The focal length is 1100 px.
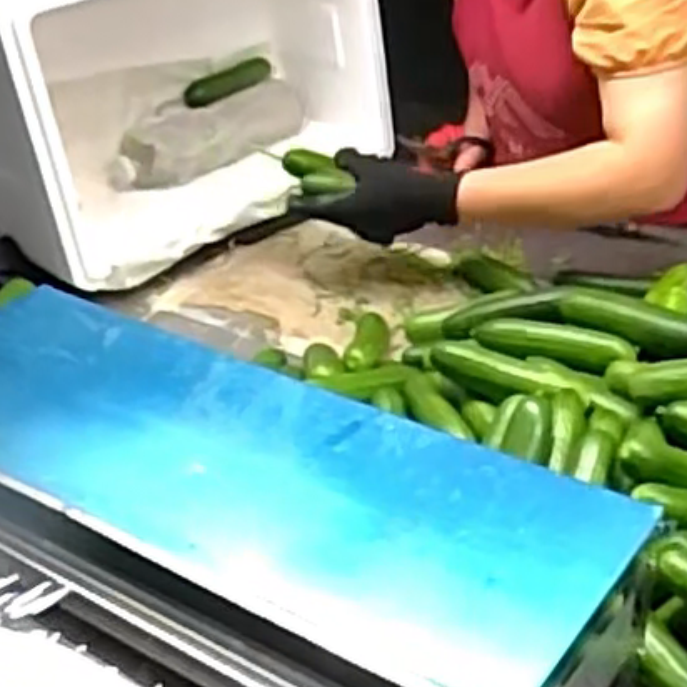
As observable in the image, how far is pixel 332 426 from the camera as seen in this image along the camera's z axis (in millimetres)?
667

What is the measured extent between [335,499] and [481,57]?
2.422 feet

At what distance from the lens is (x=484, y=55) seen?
47.36 inches

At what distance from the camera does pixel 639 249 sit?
1214 mm

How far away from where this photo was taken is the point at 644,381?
77.4cm

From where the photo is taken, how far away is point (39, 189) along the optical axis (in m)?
1.18

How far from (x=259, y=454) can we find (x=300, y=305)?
0.51 m

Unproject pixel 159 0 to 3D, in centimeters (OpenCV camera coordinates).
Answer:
(-17.8, -33.2, 109.1)

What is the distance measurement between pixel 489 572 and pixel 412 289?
62.7 centimetres

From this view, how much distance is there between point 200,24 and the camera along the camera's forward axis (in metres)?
1.25

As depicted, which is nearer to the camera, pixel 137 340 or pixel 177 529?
pixel 177 529

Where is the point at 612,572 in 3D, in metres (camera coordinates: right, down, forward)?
(0.133, 0.114, 0.534)

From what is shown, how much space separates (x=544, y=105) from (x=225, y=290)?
38.7cm

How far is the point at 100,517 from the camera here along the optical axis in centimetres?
59.0

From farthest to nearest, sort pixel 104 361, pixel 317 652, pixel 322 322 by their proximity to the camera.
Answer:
pixel 322 322 → pixel 104 361 → pixel 317 652

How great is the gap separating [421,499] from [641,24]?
567 millimetres

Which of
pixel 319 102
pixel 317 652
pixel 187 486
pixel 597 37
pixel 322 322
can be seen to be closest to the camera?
pixel 317 652

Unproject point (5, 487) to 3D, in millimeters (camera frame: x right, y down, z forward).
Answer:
(-186, 80, 621)

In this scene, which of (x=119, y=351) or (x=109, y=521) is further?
(x=119, y=351)

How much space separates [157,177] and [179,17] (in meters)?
0.20

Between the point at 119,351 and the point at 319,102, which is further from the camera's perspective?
the point at 319,102

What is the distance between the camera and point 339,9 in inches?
51.37

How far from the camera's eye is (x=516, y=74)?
1.17 meters
